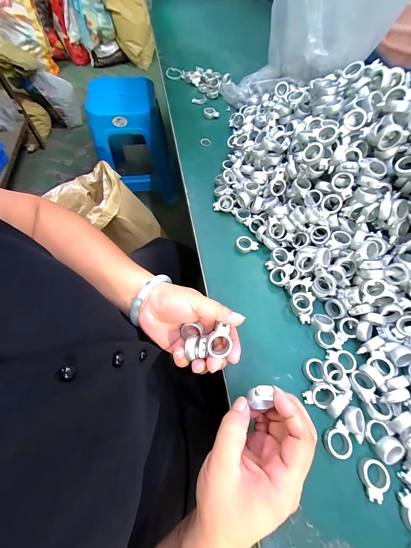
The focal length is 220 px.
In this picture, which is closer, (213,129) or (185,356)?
(185,356)

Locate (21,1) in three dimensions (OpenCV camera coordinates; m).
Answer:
(-1.206, -1.781, 1.451)

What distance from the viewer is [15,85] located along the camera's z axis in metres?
1.357

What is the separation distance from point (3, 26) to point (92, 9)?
644 millimetres

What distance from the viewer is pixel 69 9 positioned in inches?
64.06

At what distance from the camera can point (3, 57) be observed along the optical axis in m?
1.157

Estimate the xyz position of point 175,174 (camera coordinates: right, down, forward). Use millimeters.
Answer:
(-183, -618, 1370)

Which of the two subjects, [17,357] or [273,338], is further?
[273,338]

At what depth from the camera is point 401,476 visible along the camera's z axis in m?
0.226

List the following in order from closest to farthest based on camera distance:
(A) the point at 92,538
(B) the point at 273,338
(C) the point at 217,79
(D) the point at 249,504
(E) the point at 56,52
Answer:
(A) the point at 92,538, (D) the point at 249,504, (B) the point at 273,338, (C) the point at 217,79, (E) the point at 56,52

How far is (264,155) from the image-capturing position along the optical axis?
0.354 meters

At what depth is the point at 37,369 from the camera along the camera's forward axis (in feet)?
0.452

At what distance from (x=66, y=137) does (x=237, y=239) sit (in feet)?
5.646

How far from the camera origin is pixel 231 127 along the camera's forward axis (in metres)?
0.469

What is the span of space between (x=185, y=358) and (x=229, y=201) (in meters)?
0.266

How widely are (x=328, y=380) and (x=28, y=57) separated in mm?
2169

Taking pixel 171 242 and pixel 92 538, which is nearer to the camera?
pixel 92 538

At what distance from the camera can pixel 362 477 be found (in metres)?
0.225

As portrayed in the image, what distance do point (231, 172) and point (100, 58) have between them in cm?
236.4

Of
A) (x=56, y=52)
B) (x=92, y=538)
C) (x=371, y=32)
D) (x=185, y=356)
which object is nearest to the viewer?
(x=92, y=538)

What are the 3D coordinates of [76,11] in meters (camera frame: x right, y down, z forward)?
(-0.935, -1.909, 1.611)

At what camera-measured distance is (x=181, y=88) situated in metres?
0.561

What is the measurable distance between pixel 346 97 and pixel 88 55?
246.3cm
